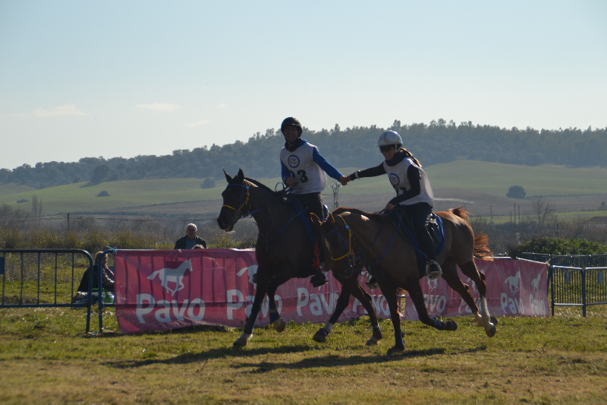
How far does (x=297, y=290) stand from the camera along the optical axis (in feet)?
38.7

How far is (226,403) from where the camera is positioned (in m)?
5.39

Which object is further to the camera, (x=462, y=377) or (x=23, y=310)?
(x=23, y=310)

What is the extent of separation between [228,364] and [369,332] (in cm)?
390

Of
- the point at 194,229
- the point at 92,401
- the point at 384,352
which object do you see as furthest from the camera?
the point at 194,229

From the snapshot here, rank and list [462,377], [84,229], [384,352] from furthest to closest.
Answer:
[84,229] > [384,352] > [462,377]

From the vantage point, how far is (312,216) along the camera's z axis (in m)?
8.61

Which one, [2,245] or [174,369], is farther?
[2,245]

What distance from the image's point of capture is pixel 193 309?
1066cm

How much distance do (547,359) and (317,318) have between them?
5000mm

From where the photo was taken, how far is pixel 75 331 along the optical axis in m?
9.75

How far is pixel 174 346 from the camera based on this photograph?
8.59 m

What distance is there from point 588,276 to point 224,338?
11.3 meters

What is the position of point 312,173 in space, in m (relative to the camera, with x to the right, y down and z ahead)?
(0.15, -0.45, 9.80)

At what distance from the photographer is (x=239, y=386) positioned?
242 inches

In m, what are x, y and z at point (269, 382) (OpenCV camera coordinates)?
(-0.34, 1.84, 6.38)

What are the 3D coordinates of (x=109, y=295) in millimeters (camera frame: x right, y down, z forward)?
(-3735, 1798, 12039)

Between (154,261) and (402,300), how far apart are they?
6564 mm

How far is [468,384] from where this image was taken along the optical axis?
635cm

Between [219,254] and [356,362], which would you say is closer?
[356,362]

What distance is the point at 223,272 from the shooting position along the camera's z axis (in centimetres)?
1103

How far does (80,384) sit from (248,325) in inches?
134

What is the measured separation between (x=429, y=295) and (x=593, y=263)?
10236mm
